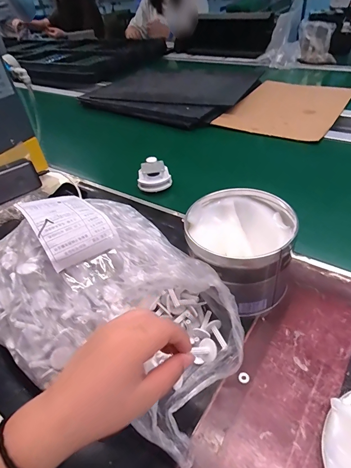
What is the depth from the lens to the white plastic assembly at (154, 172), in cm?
61.0
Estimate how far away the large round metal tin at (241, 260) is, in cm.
39.0
